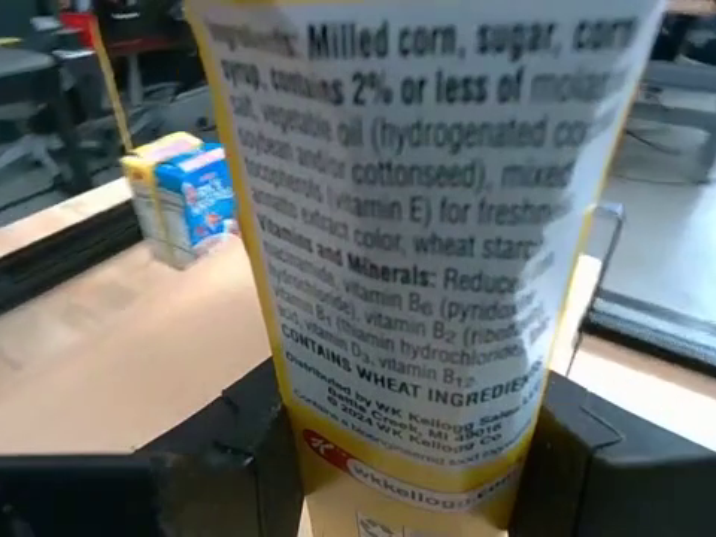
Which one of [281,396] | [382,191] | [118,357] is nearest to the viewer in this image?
[382,191]

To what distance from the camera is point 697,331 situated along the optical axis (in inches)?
68.29

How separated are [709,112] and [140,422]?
139.20 inches

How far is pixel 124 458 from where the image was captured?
0.04 metres

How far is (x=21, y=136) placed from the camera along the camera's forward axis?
308.0cm

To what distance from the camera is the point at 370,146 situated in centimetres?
4.4

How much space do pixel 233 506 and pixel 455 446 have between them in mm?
29

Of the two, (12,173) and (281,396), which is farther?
(12,173)

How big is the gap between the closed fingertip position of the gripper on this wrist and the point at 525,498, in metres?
0.04

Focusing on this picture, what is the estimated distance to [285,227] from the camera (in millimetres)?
54

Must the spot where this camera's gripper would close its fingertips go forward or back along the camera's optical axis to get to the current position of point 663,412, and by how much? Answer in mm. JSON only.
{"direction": "forward", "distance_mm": 252}

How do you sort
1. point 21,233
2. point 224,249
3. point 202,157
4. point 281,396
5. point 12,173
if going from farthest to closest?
point 12,173 > point 21,233 > point 202,157 > point 224,249 > point 281,396

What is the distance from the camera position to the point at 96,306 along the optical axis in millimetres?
475

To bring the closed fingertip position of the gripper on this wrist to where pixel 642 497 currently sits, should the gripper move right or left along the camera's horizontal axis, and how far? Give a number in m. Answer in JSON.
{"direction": "right", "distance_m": 0.021}

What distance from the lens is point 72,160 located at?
2.46 m

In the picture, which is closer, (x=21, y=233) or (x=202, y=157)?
(x=202, y=157)

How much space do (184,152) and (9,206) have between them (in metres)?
2.71

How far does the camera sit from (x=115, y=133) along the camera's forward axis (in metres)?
3.04

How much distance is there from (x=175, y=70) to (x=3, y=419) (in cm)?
354.6

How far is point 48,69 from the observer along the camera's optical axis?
818 millimetres

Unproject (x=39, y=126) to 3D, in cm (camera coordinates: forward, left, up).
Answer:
(299.8, 202.1, 90.4)

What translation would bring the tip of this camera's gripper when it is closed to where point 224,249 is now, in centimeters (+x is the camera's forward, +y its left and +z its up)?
(17.8, 8.9, 3.0)

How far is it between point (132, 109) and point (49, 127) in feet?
1.65

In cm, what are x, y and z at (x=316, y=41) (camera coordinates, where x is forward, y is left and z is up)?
(4.1, 0.3, 1.9)

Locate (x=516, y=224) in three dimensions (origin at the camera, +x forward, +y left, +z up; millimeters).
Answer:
(47, -15, 4)

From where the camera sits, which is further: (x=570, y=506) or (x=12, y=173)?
(x=12, y=173)
